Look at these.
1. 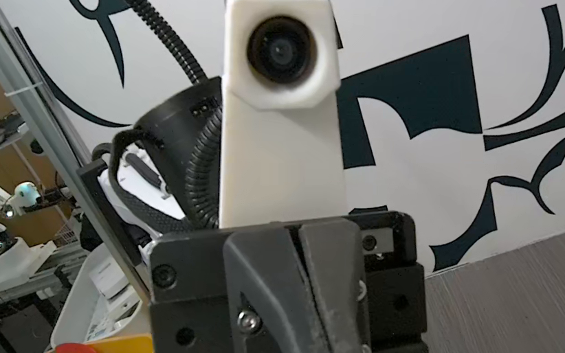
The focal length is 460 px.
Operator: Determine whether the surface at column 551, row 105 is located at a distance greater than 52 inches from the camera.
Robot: no
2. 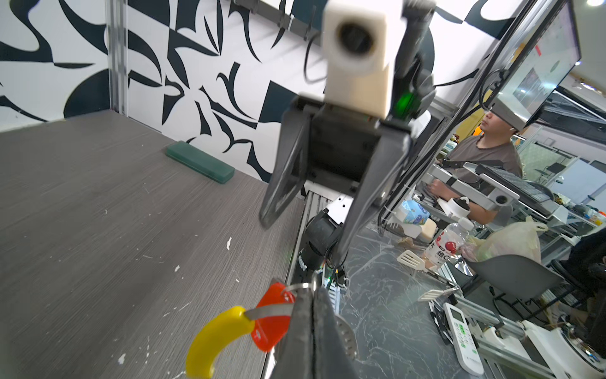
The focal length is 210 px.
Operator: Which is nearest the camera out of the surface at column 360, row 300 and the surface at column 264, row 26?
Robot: surface at column 360, row 300
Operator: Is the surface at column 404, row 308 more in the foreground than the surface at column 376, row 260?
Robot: yes
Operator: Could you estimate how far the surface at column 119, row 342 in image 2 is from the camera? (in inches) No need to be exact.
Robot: 12
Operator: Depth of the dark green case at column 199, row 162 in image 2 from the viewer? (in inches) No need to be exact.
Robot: 25
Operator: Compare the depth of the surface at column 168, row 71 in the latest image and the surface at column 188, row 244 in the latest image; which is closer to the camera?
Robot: surface at column 188, row 244 in the latest image
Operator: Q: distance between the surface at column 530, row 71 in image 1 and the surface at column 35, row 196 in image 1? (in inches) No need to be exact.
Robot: 41
